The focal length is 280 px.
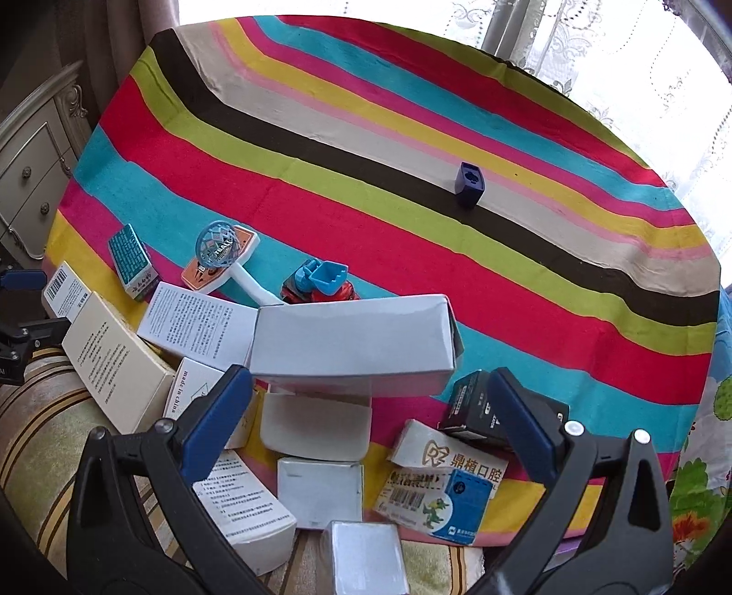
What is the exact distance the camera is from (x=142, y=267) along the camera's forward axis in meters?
0.165

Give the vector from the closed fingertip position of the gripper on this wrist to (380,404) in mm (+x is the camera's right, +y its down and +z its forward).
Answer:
(6, 43, 44)

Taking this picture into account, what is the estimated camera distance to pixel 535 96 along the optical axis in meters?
0.357

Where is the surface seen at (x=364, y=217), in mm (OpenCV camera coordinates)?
(-6, -62, 258)

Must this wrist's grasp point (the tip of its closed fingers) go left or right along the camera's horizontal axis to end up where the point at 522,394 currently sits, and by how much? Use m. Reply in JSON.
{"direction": "right", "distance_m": 0.052}

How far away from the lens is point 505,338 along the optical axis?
214mm

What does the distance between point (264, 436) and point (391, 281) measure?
0.148m

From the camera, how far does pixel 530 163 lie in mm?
363

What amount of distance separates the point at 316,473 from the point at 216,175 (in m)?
0.295

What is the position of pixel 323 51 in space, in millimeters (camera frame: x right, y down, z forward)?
(-81, -399, 358)

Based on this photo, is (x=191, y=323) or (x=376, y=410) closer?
(x=191, y=323)

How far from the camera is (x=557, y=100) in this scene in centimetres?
34.8

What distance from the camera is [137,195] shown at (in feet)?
0.714

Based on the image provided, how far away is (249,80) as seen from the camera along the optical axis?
31.8 cm

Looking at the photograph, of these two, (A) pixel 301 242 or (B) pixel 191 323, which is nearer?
(B) pixel 191 323

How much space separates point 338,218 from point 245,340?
146 mm

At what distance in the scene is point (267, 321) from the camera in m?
0.120

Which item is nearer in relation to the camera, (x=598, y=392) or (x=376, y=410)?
(x=376, y=410)

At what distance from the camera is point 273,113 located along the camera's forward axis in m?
0.319

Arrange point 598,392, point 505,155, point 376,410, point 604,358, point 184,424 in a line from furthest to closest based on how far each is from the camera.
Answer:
point 505,155
point 604,358
point 598,392
point 376,410
point 184,424

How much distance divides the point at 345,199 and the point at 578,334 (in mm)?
276

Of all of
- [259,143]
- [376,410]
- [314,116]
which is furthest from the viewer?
[314,116]

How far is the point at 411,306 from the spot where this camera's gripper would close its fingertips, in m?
0.035

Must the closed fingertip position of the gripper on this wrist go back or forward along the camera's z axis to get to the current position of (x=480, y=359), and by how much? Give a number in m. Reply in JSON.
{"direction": "forward", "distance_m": 0.072}

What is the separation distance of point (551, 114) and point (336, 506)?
598 millimetres

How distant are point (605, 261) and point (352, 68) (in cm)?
48.9

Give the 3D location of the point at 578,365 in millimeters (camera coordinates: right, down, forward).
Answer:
(202, 78, 210)
